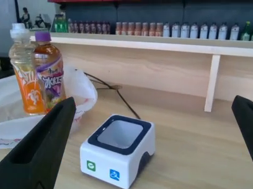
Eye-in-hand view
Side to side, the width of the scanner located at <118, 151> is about 112 millimetres.
